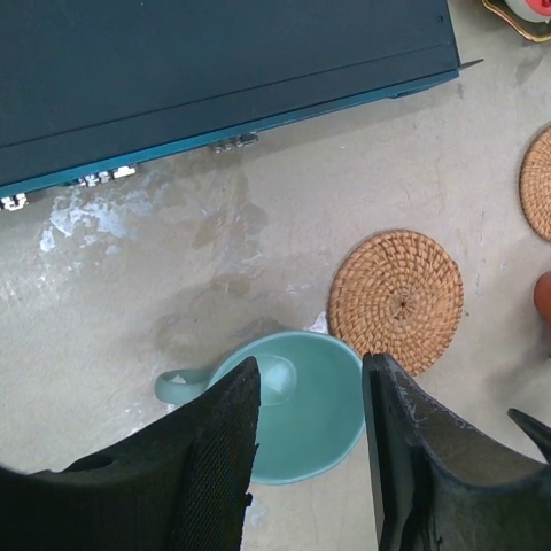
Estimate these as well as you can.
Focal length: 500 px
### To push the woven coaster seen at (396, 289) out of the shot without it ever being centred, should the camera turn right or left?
left

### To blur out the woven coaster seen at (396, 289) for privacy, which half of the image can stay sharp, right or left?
left

